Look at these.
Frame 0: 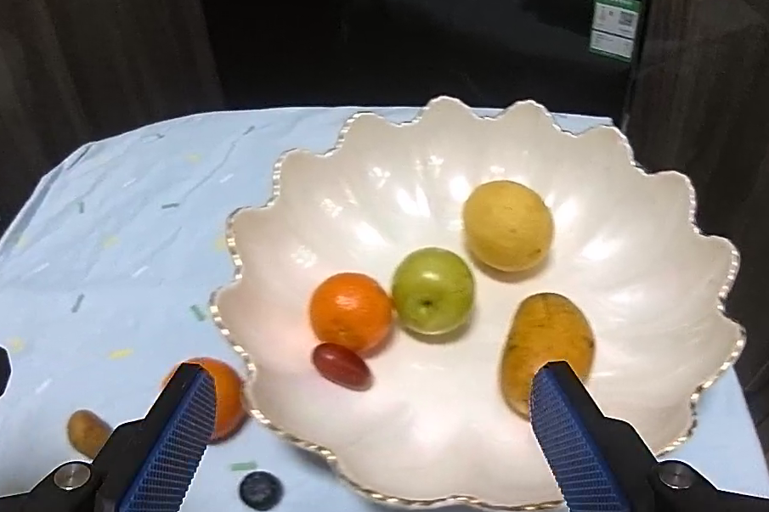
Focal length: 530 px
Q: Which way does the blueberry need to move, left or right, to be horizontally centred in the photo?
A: right
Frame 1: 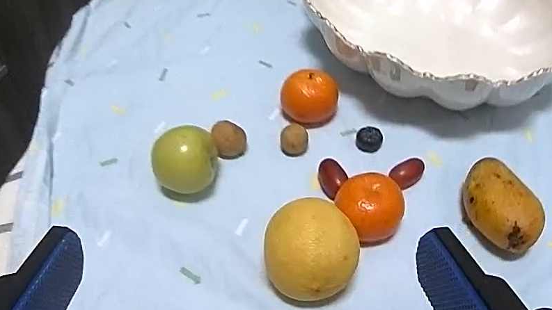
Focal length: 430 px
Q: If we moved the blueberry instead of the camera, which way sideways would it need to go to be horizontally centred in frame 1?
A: left
